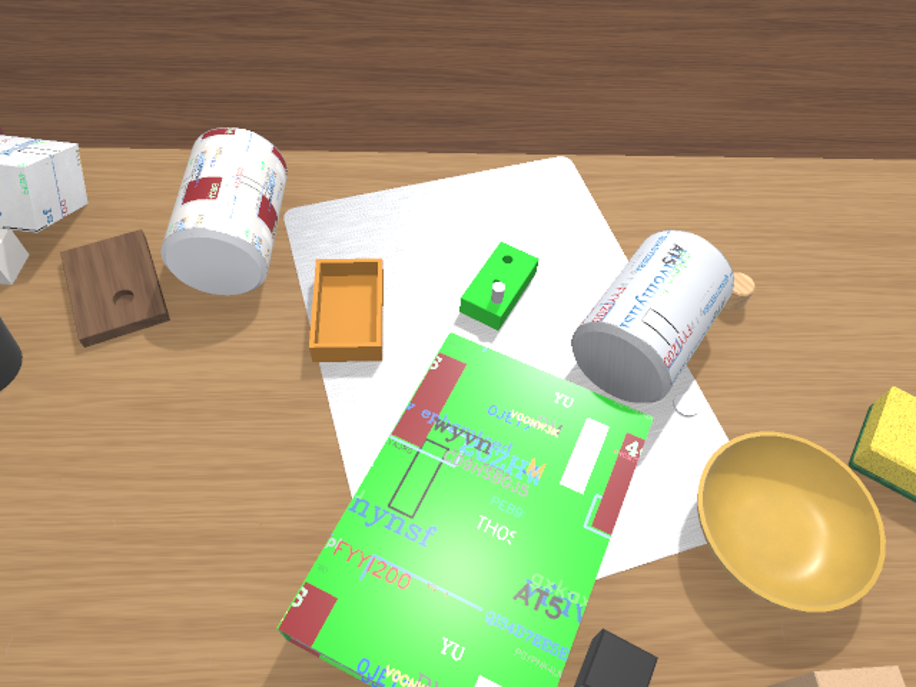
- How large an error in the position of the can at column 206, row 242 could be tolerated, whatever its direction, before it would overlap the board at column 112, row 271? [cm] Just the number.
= 2
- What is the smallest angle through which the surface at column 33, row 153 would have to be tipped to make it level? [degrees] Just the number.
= 29
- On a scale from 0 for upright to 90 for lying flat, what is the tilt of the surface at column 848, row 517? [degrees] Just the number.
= 40
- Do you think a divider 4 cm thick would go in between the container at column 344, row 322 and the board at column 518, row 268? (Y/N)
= Y
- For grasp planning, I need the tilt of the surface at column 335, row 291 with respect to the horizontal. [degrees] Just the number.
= 0
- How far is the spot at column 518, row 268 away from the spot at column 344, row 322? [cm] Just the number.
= 14
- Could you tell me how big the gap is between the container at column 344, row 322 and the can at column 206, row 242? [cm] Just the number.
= 3
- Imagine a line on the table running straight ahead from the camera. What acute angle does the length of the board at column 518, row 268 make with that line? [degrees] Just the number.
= 26
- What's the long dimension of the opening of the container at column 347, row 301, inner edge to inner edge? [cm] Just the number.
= 7
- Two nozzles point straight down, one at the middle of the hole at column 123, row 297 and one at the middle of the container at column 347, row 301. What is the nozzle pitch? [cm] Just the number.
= 17
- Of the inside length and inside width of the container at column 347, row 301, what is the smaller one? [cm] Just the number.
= 4
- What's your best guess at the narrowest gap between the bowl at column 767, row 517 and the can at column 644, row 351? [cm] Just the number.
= 5
